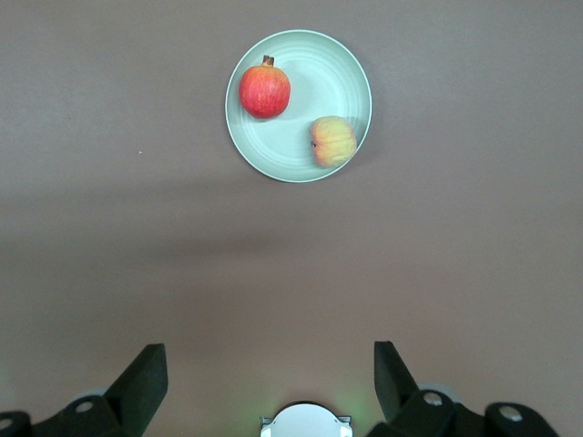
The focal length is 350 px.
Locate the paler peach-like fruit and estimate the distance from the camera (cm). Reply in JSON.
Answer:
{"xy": [333, 141], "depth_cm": 50.8}

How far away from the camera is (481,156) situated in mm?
555

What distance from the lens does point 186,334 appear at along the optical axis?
65.6 cm

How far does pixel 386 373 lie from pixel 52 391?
833 millimetres

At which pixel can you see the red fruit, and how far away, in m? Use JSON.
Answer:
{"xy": [265, 90], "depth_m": 0.465}

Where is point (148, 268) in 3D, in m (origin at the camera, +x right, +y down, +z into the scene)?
(-0.261, 0.086, 0.629)

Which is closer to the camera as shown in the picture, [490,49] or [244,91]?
[244,91]

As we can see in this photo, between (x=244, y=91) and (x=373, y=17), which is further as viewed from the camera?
(x=373, y=17)

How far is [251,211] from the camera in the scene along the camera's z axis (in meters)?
0.595

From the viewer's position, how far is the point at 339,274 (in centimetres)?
61.2

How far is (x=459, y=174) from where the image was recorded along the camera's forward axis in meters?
0.563

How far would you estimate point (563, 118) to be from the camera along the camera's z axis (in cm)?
53.4

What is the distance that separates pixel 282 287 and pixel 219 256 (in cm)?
12.4

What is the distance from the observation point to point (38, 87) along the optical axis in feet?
1.846

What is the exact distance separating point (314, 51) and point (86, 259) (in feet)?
1.739

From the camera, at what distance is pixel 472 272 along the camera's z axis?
0.600 meters

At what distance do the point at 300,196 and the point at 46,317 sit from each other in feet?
1.760

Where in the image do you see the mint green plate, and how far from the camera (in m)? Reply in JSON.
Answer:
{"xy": [314, 78], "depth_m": 0.539}

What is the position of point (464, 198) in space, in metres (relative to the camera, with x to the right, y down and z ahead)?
(0.277, -0.036, 0.572)

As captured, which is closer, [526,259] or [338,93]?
[338,93]
